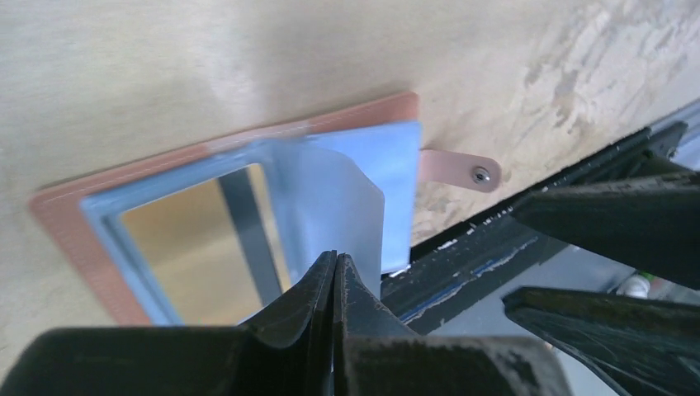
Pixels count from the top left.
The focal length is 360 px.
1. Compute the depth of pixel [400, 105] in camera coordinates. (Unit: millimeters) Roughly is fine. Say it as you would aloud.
One hundred seventy-seven millimetres
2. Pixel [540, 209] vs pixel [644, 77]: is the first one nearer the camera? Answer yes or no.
Yes
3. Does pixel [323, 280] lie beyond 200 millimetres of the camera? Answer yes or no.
No
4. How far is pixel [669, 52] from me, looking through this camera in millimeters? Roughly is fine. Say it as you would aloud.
Three hundred twelve millimetres
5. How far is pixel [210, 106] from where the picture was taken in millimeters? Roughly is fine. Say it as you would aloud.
One hundred thirty-two millimetres
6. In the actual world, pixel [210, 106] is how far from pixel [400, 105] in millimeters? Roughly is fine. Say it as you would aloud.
Ninety millimetres
